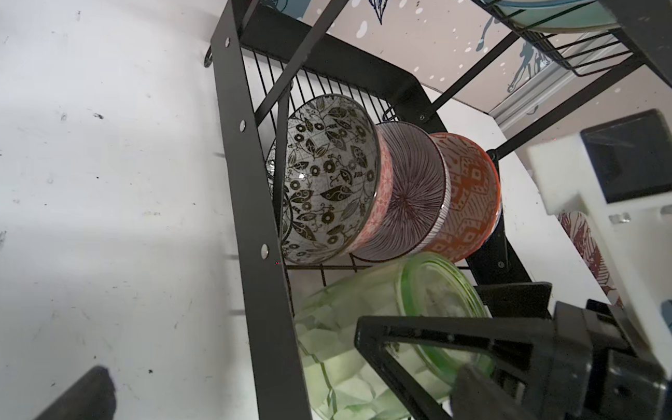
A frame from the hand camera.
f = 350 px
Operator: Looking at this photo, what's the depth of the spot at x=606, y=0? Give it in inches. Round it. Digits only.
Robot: 7
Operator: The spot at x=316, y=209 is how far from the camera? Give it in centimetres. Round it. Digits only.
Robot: 30
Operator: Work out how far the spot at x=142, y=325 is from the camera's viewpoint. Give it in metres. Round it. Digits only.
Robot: 0.20
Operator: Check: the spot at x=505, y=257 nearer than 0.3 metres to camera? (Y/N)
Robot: N
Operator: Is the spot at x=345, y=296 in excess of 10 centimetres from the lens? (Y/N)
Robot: Y
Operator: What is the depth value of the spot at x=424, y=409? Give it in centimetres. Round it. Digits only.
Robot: 16
